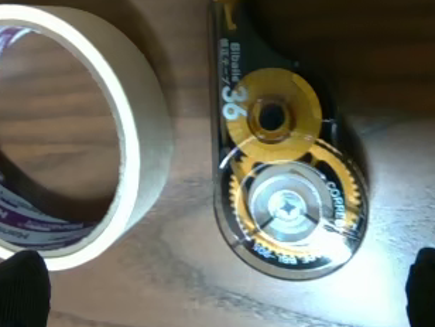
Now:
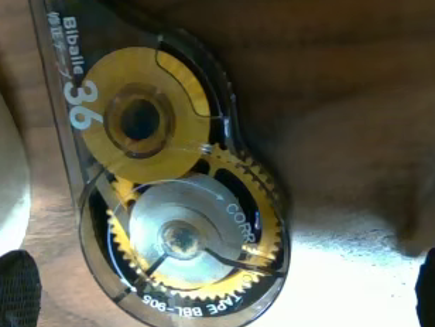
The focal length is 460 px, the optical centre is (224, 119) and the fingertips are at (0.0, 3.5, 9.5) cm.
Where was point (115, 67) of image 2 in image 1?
[260, 79]
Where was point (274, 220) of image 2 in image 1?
[356, 201]
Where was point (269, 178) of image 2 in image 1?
[356, 169]
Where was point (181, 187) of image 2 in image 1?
[292, 168]
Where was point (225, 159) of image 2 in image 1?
[327, 152]
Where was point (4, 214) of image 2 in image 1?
[156, 176]
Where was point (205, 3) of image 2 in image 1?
[325, 43]
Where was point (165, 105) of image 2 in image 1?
[291, 109]
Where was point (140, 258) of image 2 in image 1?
[253, 218]
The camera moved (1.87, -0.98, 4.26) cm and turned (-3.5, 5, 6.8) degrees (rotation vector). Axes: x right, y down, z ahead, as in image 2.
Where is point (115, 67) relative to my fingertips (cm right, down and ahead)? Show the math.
Match in image 1: (260, 79)
Lens distortion: small
With the camera's turn undone = (260, 79) rotated by (3.5, -5, -6.8) degrees = (213, 49)
Shift in x = 213 - 115 = 98 px
Pixels from centre = 213 - 224 = -11 px
Depth = (focal length * move right - pixels from centre * move ahead) / shift = (460 * 1.87 - (-11) * 4.26) / 98 = (860.2 - (-46.86)) / 98 = 907.06 / 98 = 9.3 cm
Right of the camera = (x - centre x) * depth / focal length = (115 - 224) * 9.3 / 460 = -2.2 cm
Down from the camera = (y - centre y) * depth / focal length = (67 - 119) * 9.3 / 460 = -1.1 cm
From the fingertips = (right, down, depth) - fingertips = (-2.2, -1.1, 9.3) - (0.0, 3.5, 9.5) = (-2.2, -4.6, -0.2) cm
Between the fingers? no
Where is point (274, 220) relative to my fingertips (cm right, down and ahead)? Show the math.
Match in image 1: (356, 201)
Lens distortion: small
With the camera's turn undone = (356, 201) rotated by (3.5, -5, -6.8) degrees = (320, 158)
Shift in y = 158 - 220 = -62 px
Pixels from centre = 158 - 119 = 39 px
Depth = (focal length * move down - pixels from centre * move ahead) / shift = (460 * (-0.98) - 39 * 4.26) / (-62) = (-450.8 - 166.14) / (-62) = -616.94 / (-62) = 10.0 cm
Right of the camera = (x - centre x) * depth / focal length = (274 - 224) * 10.0 / 460 = 1.1 cm
Down from the camera = (y - centre y) * depth / focal length = (220 - 119) * 10.0 / 460 = 2.2 cm
From the fingertips = (right, down, depth) - fingertips = (1.1, 2.2, 10.0) - (0.0, 3.5, 9.5) = (1.1, -1.3, 0.5) cm
Between the fingers? maybe
